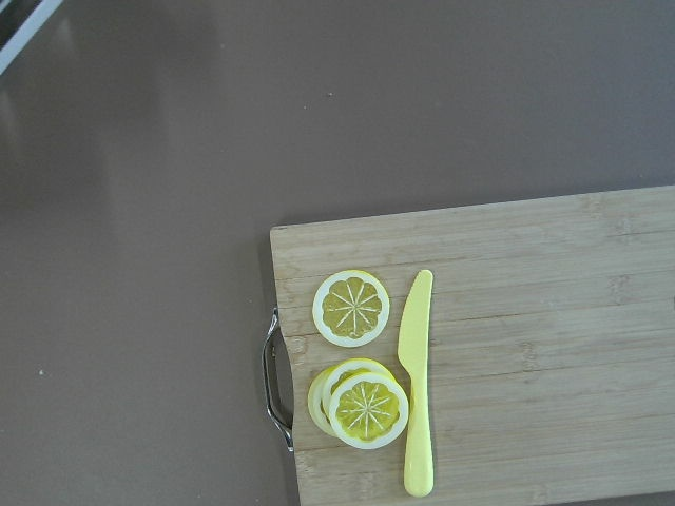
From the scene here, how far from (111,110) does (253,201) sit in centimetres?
13.1

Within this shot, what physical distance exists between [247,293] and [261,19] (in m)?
0.21

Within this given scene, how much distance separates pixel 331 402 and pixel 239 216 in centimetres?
15.8

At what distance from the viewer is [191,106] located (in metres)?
0.38

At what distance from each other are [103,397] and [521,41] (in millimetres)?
430

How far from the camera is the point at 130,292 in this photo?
0.39 meters

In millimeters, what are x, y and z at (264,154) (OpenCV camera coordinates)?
(-57, -79, 381)

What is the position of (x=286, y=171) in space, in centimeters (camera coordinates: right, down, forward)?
(-4.0, -6.6, 38.2)

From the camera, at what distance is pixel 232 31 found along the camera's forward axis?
376mm

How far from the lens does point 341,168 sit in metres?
0.38

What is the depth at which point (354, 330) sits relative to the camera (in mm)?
369

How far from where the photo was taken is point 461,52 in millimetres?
376

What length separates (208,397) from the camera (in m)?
0.39

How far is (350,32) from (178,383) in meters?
0.31

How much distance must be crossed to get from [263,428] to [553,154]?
314 mm

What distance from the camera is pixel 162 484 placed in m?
0.40

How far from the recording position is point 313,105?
1.243 feet

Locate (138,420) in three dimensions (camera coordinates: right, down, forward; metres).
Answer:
(-0.160, 0.132, 0.393)
